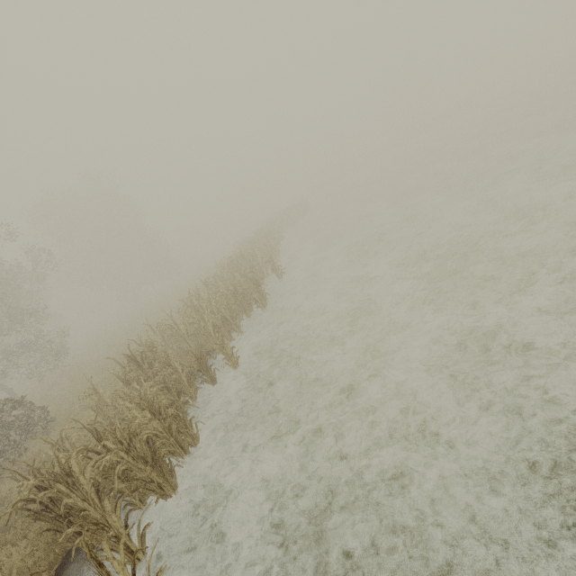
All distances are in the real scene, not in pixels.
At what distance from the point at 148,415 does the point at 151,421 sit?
596mm

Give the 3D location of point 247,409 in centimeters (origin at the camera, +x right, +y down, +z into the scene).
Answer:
(-93, 284, 670)

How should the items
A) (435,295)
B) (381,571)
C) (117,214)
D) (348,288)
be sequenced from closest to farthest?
(381,571) → (435,295) → (348,288) → (117,214)

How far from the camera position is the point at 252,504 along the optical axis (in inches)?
178

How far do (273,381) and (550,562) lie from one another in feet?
17.8

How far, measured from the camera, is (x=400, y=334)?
670 cm

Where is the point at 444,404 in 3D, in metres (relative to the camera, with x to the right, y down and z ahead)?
(2.48, 1.85, 4.57)

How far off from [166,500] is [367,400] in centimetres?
400

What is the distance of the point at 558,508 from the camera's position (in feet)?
9.60

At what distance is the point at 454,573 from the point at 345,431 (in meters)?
2.25

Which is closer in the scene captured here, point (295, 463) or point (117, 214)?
point (295, 463)

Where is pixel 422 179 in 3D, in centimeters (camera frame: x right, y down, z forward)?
(925, -745, 1980)

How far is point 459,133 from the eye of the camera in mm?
31438

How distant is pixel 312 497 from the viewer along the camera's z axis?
423 cm

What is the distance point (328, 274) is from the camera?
12.7m

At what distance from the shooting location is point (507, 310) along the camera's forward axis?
5.63m

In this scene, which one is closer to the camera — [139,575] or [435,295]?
[139,575]

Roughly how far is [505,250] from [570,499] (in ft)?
20.2

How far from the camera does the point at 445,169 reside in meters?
18.8

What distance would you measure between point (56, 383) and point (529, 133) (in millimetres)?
32788

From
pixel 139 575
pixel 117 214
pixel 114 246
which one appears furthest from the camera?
pixel 117 214

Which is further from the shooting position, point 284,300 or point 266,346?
point 284,300
